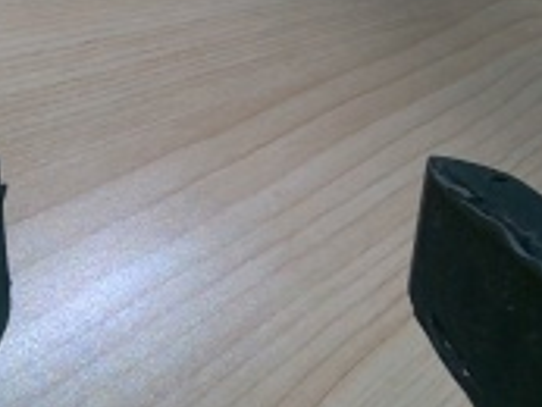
How far back from the lens is the surface at (217, 151), in centimetres?
around 19.4 cm
How far back from the lens is the surface at (446, 145), in centimetres?
around 24.4 cm
How far back from the lens is the surface at (73, 98), in centimetres?
around 18.1 cm
How far back from the lens is the surface at (371, 1), in centimetres?
around 27.9 cm
How far back from the lens is the surface at (64, 64), in centimetres?
around 18.7 cm
How far back from the lens is the surface at (98, 23), in centimetres?
around 20.3 cm
Tell me if the surface at (29, 123) is nearer to the camera than 9 cm. (yes/no)
no
